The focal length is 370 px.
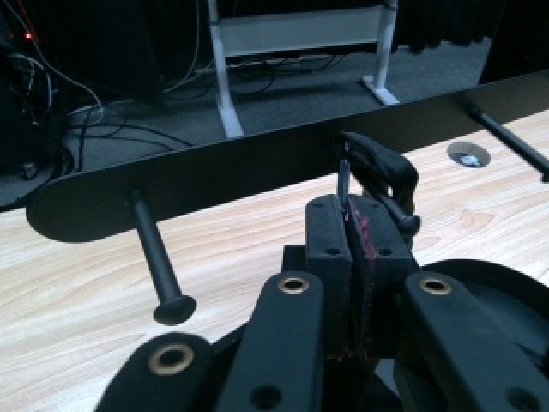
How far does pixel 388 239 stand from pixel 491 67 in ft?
4.90

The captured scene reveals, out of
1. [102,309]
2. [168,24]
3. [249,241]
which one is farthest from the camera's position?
[168,24]

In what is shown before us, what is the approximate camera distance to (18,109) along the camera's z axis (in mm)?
1253

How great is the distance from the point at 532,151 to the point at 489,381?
0.364 feet

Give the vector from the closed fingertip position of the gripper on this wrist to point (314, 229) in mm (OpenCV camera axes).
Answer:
(-9, -2, -22)

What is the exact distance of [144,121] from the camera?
5.416 feet

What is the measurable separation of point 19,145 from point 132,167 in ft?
4.84

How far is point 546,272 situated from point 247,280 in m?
0.26

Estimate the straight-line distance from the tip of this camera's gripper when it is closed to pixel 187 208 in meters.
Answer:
0.05

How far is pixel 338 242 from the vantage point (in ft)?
0.28

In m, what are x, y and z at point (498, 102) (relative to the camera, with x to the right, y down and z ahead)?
(0.095, -0.044, 0.150)

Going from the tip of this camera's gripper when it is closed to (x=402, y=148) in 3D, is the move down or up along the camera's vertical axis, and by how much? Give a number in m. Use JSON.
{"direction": "up", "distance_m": 0.030}

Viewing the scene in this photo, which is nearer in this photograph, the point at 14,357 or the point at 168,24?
the point at 14,357

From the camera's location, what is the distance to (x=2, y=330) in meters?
0.29

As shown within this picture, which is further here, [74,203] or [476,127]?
[476,127]

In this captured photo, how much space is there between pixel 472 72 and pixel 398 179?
7.073 ft

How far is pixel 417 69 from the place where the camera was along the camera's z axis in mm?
1913

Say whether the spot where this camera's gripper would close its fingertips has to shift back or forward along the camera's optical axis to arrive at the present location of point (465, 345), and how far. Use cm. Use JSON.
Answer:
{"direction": "back", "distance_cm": 5.9}

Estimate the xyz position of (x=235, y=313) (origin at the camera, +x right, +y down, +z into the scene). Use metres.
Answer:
(-0.029, 0.083, 0.290)

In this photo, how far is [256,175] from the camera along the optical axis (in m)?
0.12

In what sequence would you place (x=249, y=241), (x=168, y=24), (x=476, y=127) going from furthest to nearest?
(x=168, y=24) > (x=249, y=241) > (x=476, y=127)

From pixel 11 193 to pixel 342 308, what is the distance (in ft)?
5.14

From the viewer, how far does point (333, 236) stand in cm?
8.7

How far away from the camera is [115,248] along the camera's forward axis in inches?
13.38

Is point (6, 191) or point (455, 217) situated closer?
point (455, 217)

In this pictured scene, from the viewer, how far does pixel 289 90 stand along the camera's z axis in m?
1.80

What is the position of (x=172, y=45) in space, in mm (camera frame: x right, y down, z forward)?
(-467, -741, 1759)
